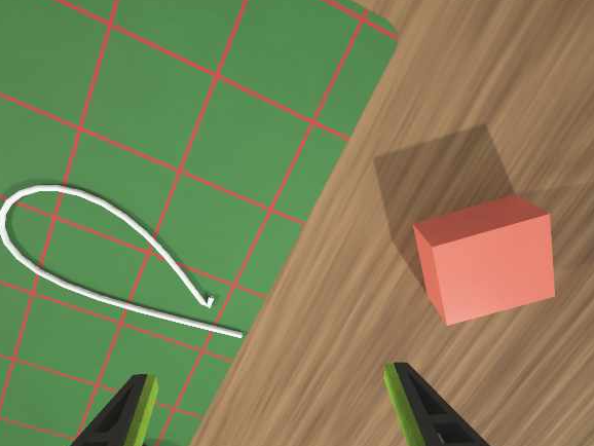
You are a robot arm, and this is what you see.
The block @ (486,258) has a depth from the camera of 0.202 m.
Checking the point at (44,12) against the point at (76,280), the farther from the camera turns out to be the point at (76,280).
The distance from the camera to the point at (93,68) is 0.187 m.
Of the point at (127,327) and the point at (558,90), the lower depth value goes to the point at (558,90).
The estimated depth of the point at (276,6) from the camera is 0.182 m.
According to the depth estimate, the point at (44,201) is 0.209 m from the camera.
